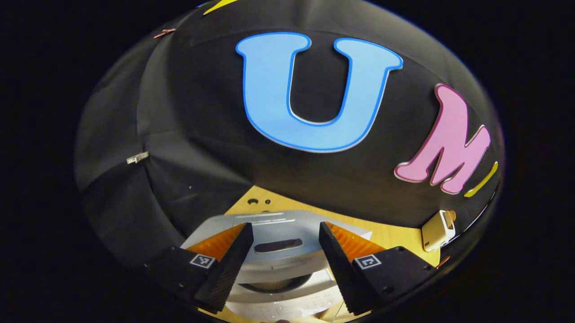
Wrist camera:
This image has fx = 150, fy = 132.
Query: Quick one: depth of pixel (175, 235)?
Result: 20.4 in
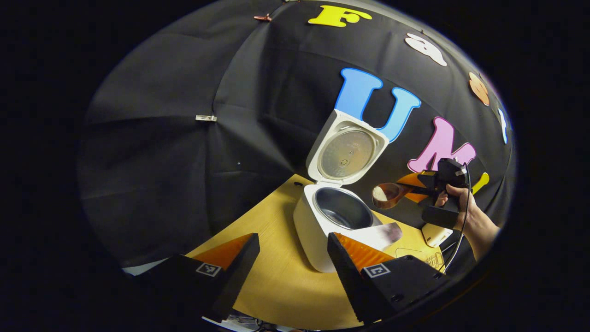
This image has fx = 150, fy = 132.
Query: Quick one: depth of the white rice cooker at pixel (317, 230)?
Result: 12.1 in
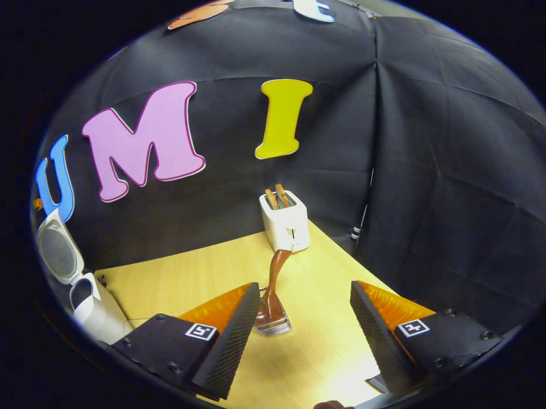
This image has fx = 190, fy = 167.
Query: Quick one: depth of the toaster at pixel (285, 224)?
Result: 20.6 in
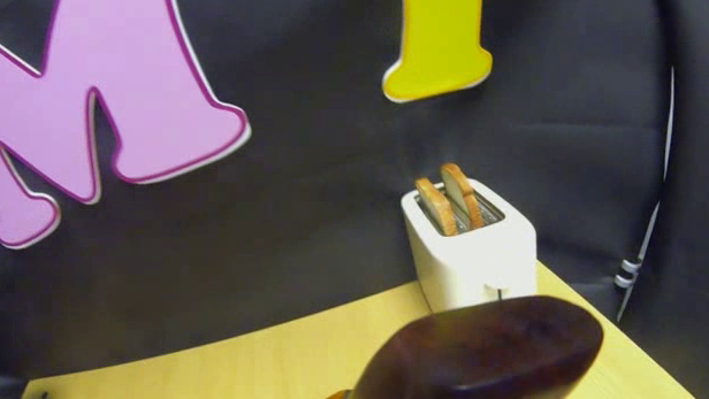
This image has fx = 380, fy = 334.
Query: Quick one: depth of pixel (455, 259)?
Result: 14.5 in
